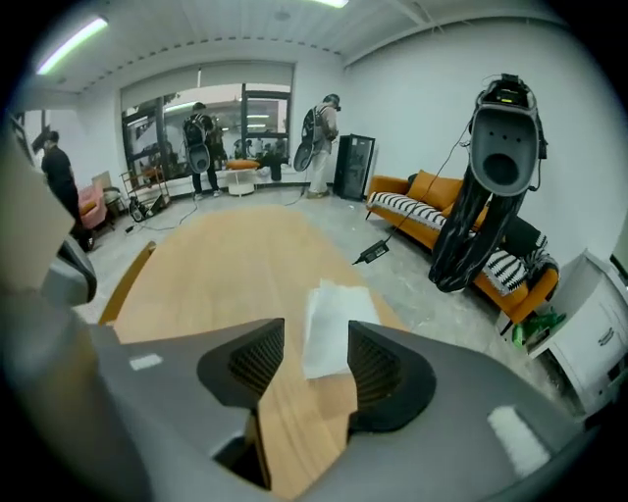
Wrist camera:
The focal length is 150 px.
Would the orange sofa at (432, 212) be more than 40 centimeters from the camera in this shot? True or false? true
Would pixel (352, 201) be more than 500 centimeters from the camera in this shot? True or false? false
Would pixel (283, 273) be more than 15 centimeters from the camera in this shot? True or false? true
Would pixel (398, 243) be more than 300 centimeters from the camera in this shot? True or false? false
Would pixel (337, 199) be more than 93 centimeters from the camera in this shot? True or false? true
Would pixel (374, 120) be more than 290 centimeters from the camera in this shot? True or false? false
